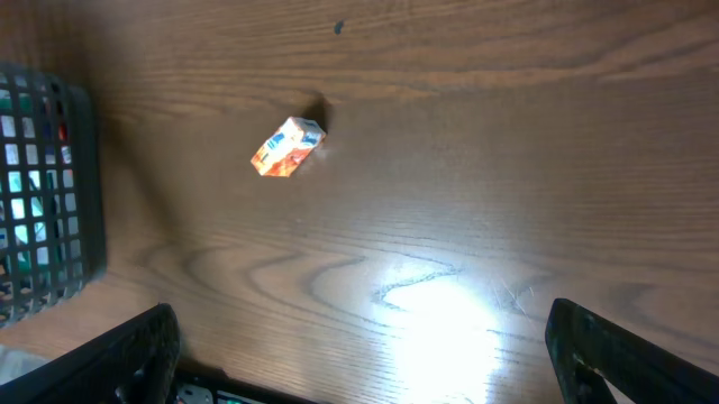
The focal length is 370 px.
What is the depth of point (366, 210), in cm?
41.9
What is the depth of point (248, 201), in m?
0.483
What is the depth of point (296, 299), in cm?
47.2
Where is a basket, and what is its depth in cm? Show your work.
Location: (53, 259)
Endpoints: (52, 75), (52, 305)
Size in pixels = 305 - 75 = 230 px
Physical size ≈ 35.0 cm
Depth = focal length * physical size / size in pixels = 370 * 35.0 / 230 = 56.3 cm
